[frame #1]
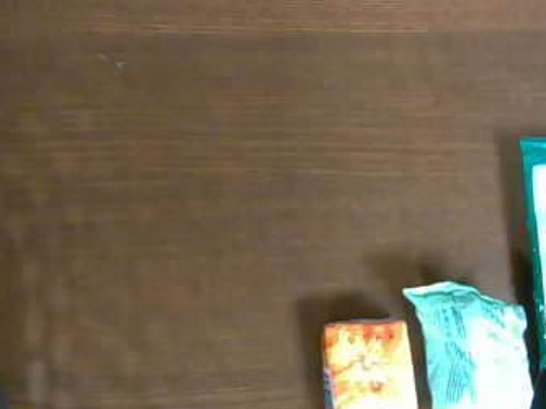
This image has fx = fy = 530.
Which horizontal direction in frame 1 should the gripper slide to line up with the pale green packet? Right
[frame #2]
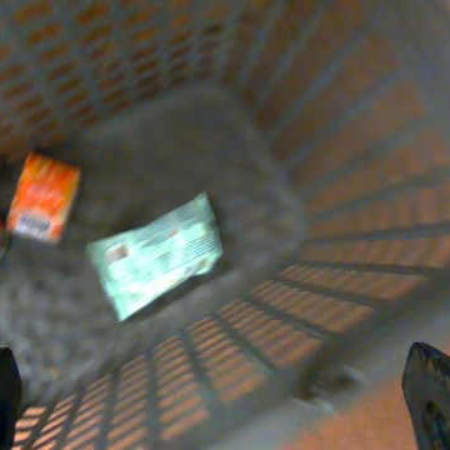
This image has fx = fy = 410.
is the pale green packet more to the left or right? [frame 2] Left
